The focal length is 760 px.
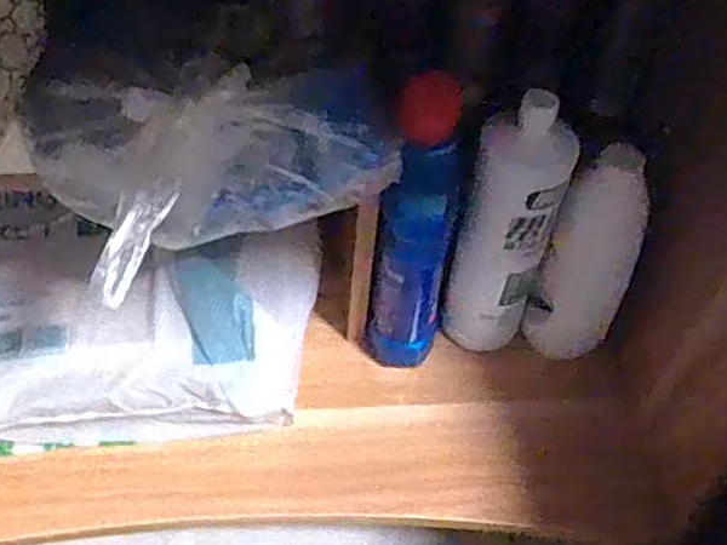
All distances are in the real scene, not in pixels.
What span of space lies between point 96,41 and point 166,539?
0.46 metres

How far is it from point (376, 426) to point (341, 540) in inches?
5.51

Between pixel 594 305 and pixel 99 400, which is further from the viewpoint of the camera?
pixel 594 305

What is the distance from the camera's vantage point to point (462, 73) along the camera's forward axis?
0.55 metres

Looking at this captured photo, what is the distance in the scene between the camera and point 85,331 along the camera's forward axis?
0.61 meters

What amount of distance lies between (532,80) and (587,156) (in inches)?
2.96

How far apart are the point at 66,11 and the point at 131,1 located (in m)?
0.04

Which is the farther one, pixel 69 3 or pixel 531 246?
pixel 531 246

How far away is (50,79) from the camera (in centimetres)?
49.1

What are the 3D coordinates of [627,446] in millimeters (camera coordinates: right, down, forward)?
(224, 148, 648)

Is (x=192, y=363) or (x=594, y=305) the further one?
(x=594, y=305)

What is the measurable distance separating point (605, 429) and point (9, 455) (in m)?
0.51

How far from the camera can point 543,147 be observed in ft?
1.84

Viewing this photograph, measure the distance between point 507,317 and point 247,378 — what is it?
0.25 m

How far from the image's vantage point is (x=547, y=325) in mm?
700

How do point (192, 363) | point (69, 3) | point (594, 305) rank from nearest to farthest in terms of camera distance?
point (69, 3)
point (192, 363)
point (594, 305)

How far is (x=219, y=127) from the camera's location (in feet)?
1.49

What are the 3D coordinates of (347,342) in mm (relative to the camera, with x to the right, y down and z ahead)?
(-16, 68, 739)

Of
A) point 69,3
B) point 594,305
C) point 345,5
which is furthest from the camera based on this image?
point 594,305

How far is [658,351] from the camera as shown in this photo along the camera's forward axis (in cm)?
62.6

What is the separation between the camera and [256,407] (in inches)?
24.15

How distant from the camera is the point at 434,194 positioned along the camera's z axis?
58.3 centimetres

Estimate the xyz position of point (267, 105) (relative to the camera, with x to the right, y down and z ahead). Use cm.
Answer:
(-5.9, -10.2, 46.5)
